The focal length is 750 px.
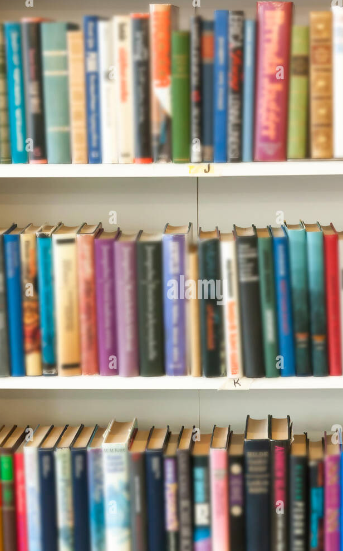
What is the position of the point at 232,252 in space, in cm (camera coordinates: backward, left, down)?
(-131, -11, -4)

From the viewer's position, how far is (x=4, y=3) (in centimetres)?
151

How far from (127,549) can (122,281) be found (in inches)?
20.1

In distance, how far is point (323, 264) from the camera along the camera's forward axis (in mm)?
1310

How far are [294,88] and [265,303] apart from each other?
14.5 inches

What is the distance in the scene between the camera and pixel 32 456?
1.39m

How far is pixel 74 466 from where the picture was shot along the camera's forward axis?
54.8 inches

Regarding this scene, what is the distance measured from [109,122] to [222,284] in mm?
341

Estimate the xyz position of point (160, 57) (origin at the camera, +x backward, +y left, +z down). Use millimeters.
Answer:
(-1271, 18, -364)

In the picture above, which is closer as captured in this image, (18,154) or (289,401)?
(18,154)

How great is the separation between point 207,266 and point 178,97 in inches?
11.5

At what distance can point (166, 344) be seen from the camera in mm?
1346

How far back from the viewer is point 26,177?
1519 mm

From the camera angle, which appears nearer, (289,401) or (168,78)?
(168,78)

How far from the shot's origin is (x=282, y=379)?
4.39 feet

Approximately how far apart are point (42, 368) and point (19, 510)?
11.0 inches

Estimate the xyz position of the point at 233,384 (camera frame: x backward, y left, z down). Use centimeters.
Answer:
(-134, -11, 20)

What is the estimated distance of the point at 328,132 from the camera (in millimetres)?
1276

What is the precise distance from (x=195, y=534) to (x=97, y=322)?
1.45 feet

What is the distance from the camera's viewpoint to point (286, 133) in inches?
50.6
